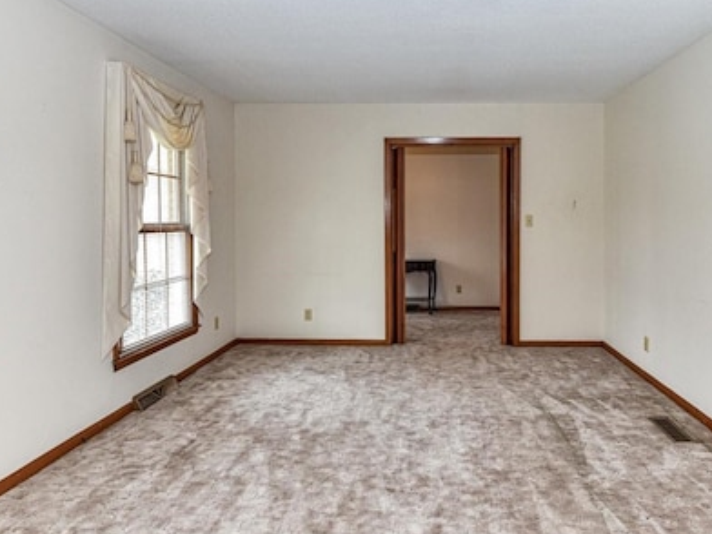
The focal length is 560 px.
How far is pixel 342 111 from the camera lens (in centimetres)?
536

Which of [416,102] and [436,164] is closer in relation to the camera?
[416,102]

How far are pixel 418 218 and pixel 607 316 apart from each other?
3312 mm

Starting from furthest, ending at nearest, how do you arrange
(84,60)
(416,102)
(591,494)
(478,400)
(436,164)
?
(436,164), (416,102), (478,400), (84,60), (591,494)

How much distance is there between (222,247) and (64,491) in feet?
9.23

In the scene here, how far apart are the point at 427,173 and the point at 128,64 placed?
505 centimetres

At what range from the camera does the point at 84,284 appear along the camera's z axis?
3181 millimetres

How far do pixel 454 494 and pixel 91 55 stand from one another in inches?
119

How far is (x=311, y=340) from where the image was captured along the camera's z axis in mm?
5610

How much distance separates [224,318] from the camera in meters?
5.29

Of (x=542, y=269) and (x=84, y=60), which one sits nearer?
(x=84, y=60)

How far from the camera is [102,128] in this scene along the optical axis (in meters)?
3.30

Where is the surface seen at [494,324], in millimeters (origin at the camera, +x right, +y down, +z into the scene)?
(1669, 669, 6610)

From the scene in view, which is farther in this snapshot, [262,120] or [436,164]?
[436,164]

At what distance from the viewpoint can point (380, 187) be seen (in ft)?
17.7

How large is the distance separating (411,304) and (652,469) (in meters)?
5.18

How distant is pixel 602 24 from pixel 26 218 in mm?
3191

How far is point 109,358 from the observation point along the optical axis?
343 centimetres

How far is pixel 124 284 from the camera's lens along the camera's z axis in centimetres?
338

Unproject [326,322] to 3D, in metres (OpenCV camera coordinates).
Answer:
(-0.28, 0.53, 5.58)

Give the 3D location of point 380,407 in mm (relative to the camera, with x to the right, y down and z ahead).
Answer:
(171, 921, 3746)

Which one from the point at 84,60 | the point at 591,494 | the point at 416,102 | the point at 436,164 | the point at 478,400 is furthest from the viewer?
the point at 436,164

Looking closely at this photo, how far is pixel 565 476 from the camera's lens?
2.67 metres
